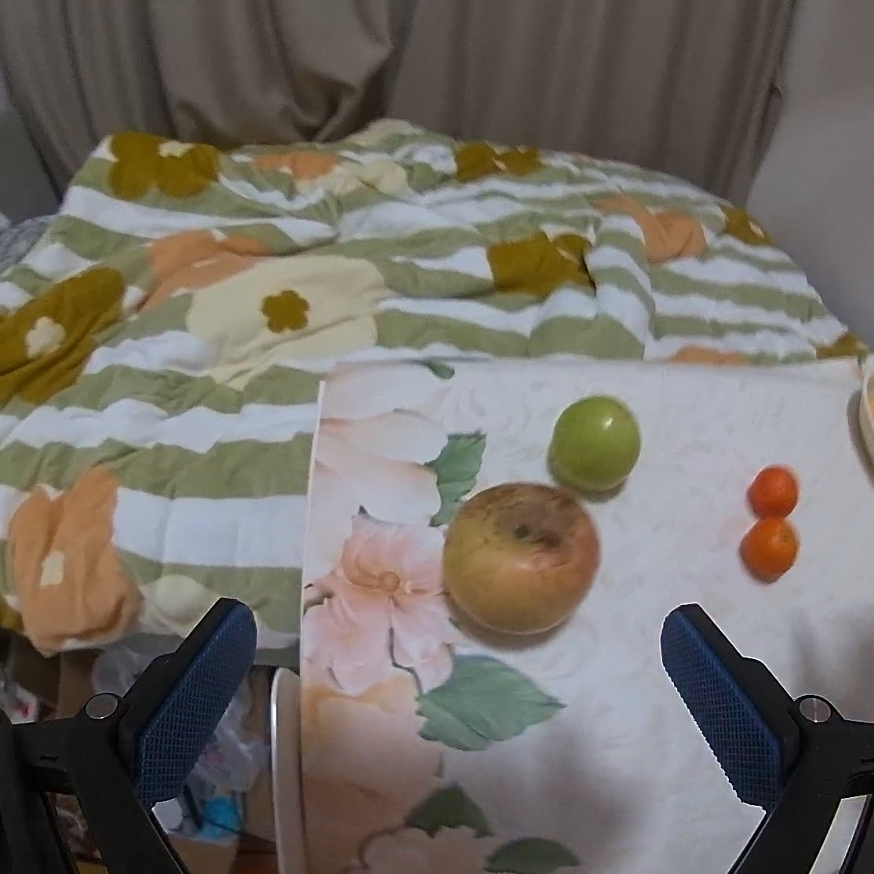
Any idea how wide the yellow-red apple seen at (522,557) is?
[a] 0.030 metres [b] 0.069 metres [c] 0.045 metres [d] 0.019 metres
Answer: b
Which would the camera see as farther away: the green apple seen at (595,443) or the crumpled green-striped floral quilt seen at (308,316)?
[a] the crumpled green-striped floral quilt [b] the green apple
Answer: a
